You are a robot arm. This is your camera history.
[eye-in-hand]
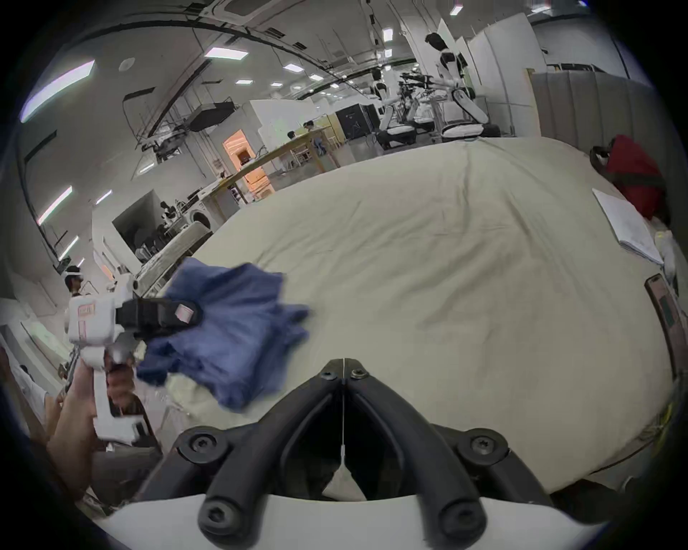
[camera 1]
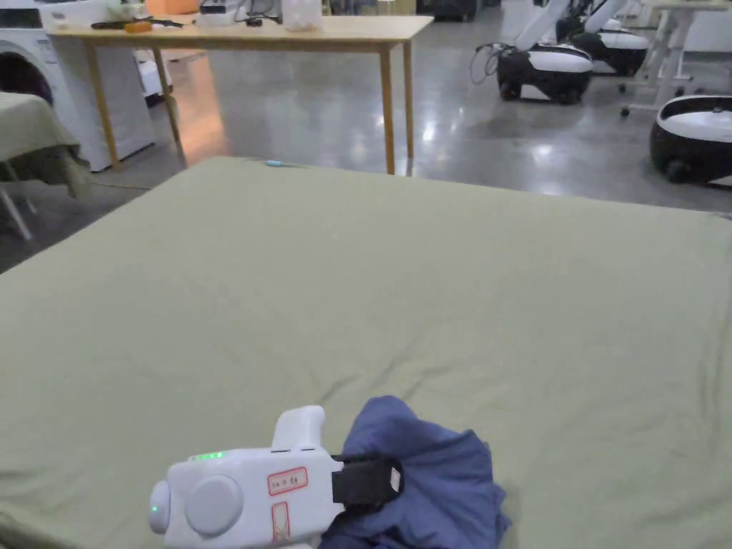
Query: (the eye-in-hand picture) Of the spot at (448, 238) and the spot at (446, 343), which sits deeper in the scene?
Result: the spot at (448, 238)
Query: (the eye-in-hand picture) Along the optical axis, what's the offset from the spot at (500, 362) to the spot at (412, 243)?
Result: ~6.6 inches
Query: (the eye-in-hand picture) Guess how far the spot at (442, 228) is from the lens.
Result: ~12.0 inches
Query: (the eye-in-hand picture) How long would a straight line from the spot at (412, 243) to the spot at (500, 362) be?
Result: ~8.5 inches
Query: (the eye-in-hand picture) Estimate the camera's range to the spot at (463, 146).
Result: ~25.2 inches
